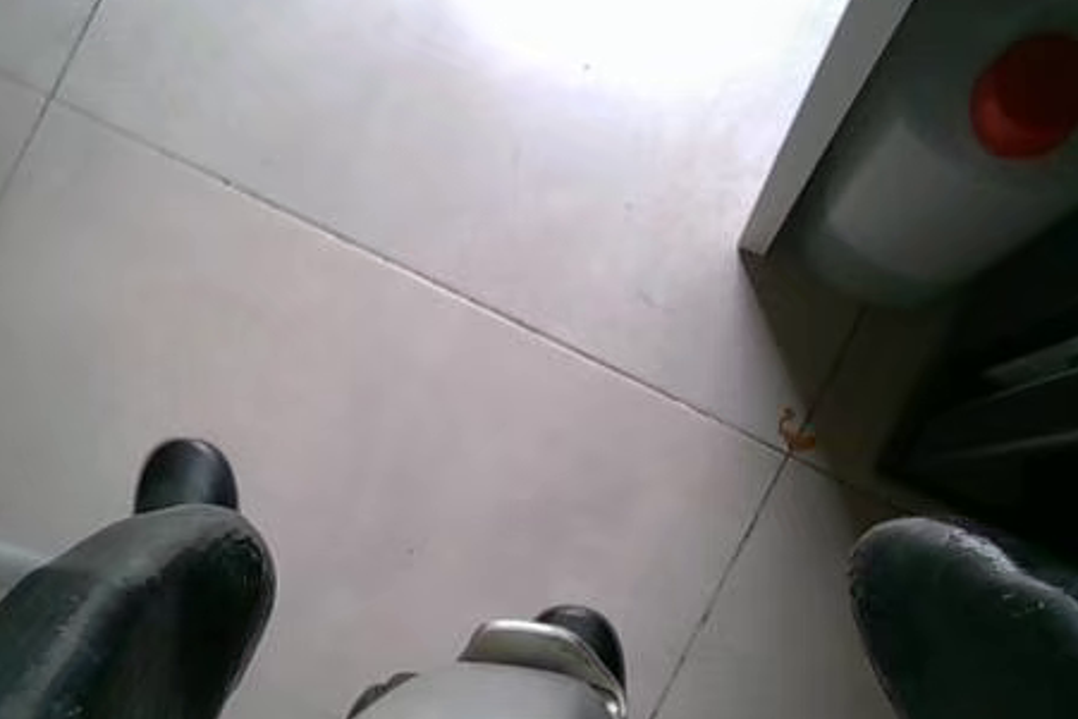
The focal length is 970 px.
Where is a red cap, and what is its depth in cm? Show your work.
Pixel: (1007, 130)
Edges: (996, 57), (1072, 133)
Span in the image = sqrt((1072 - 996)^2 + (133 - 57)^2) = 107 px
Physical span ≈ 4.8 cm
Distance = focal length * physical span / span in the image = 970 * 4.8 / 107 = 43.5 cm
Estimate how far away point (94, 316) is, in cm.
70.3
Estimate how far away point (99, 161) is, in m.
0.70
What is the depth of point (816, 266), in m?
0.64
